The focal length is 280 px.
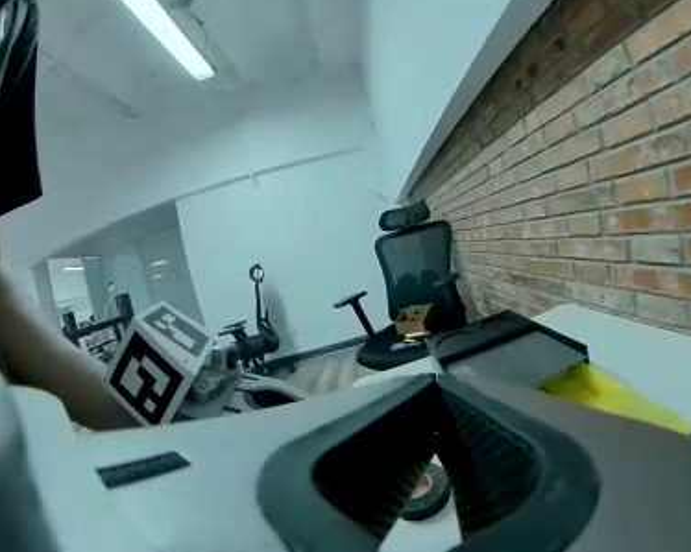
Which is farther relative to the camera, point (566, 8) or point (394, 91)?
point (394, 91)

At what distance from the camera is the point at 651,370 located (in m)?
0.252

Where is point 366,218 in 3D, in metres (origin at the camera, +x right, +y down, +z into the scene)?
(0.204, -0.585, 2.863)

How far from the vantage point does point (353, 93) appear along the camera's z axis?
2771mm

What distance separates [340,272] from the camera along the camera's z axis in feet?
9.697

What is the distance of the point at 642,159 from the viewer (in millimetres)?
257

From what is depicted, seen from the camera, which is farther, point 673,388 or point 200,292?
point 200,292

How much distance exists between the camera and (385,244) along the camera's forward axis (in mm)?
1748

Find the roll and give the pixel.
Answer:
(424, 486)

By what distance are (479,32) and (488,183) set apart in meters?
0.575

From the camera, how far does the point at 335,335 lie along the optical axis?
3.031 metres

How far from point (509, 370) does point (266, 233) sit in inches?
116.21

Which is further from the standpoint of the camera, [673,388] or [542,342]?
[542,342]

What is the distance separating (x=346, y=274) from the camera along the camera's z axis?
294.8cm

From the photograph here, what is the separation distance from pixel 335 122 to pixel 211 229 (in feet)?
5.867

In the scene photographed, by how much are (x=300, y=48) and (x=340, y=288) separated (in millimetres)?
2504

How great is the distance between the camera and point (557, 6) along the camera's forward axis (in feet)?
0.951

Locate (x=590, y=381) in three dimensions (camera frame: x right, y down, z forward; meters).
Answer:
(0.328, 0.168, 0.288)
